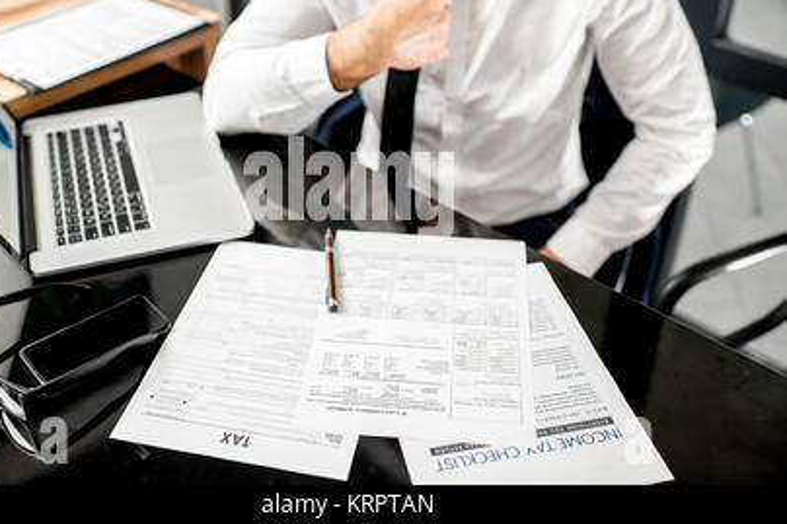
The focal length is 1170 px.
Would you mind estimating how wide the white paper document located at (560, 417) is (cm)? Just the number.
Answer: 20.1
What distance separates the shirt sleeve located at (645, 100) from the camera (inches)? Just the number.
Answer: 58.5
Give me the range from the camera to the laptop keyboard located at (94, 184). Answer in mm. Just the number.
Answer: 1332
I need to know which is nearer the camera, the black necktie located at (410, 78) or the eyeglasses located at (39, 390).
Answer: eyeglasses
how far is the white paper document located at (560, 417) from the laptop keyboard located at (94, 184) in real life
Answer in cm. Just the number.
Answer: 59.6
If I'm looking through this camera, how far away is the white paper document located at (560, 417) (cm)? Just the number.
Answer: 105.9
